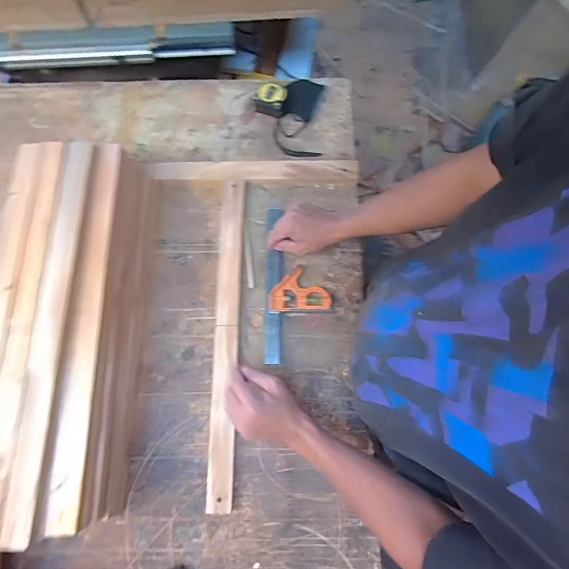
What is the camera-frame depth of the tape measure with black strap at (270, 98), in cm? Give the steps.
Edge pixels: (273, 82), (266, 114)
True size across the view ≈ 7.0 cm
Size in pixels = √((273 − 266)² + (114 − 82)²) = 33 px
Focal length ≈ 360 px
Distance = focal length × true size / size in pixels = 360 × 7.0 / 33 = 76.4 cm
